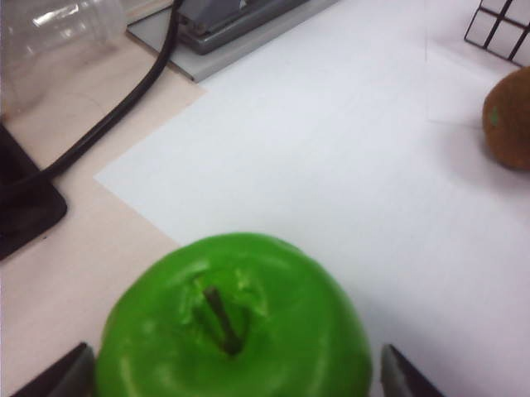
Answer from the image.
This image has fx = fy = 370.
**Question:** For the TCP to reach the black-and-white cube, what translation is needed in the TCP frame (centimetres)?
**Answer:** right: 16.4 centimeters, up: 5.7 centimeters, forward: 22.2 centimeters

